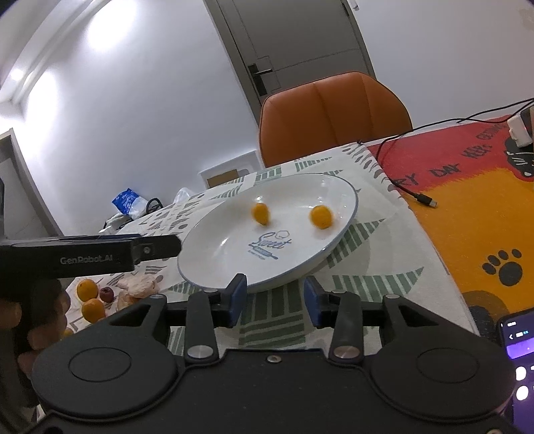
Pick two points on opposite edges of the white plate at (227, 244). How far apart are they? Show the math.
True size ≈ 19.1 cm
Edge pixels: (181, 274), (357, 196)
Size in the image = √((357 − 181)² + (274 − 196)²) = 193 px
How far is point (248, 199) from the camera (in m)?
0.350
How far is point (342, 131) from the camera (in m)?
0.738
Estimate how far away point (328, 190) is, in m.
0.289
